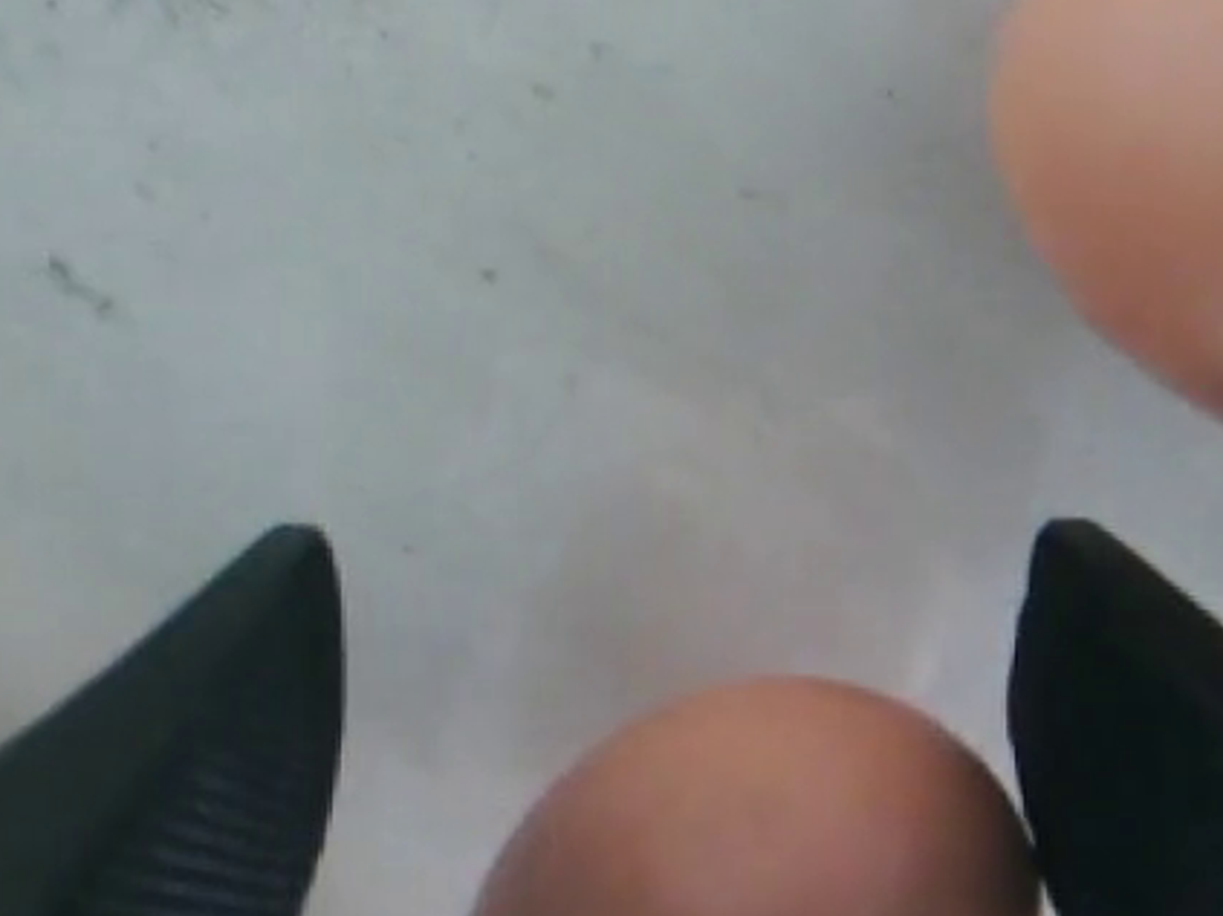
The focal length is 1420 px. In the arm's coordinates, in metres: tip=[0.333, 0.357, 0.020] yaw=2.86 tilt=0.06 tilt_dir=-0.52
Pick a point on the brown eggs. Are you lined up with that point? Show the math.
Brown eggs: pixel (764, 845)
Spot straight below the gripper: (691, 627)
Offset right in the image ≈ 0.007 m
Offset up in the image ≈ -0.001 m
Image right, in the arm's axes = (cos(yaw), sin(yaw)) = (cos(2.86), sin(2.86)) = (-0.961, 0.278)
Image up, in the arm's axes = (-sin(yaw), cos(yaw)) = (-0.278, -0.961)
Move = offset right · image right + offset up · image up = 0.007 · (-0.961, 0.278) + (-0.001) · (-0.278, -0.961) = (-0.006, 0.003) m
New position = tip + move = (0.333, 0.357) + (-0.006, 0.003) = (0.327, 0.360) m
Distance to move = √((-0.006)² + 0.003²) = 0.007 m
Lined up (within 0.02 m)? 0.007 < 0.02, so yes
